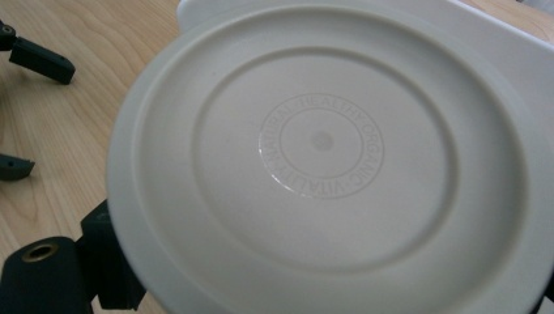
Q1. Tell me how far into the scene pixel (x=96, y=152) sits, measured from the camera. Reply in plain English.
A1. Along the camera's viewing axis, pixel (x=96, y=152) is 21.3 cm out.

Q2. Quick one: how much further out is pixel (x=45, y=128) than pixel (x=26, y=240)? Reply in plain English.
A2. Measured from the camera, pixel (x=45, y=128) sits behind pixel (x=26, y=240) by 4.6 cm.

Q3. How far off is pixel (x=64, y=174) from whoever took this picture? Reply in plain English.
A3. Pixel (x=64, y=174) appears at a camera distance of 20.3 cm.

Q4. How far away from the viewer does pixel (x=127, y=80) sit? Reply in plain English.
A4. From where the picture was taken, pixel (x=127, y=80) is about 25.3 cm away.

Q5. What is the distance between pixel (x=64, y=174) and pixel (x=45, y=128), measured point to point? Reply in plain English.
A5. distance from pixel (x=64, y=174) to pixel (x=45, y=128) is roughly 5.2 cm

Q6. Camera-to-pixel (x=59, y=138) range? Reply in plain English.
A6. Pixel (x=59, y=138) has a depth from the camera of 21.9 cm.

